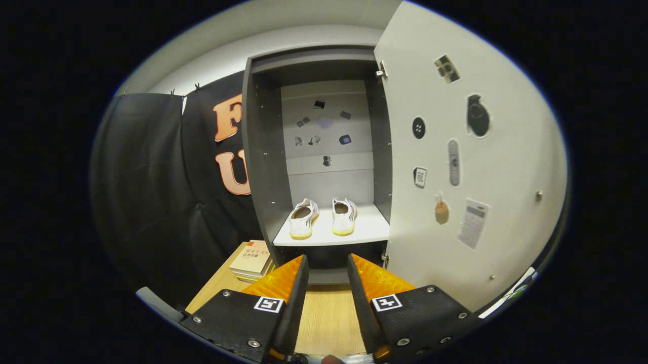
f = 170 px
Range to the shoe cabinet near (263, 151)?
42.1 centimetres

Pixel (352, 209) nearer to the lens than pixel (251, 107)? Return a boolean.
false

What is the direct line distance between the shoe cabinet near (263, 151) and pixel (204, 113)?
75.0 centimetres

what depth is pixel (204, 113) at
68.9 centimetres

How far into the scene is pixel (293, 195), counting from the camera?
67.8 centimetres

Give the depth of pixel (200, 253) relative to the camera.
70.2 centimetres

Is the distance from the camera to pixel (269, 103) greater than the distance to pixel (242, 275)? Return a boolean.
false

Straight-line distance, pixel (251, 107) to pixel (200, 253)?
97.2 centimetres

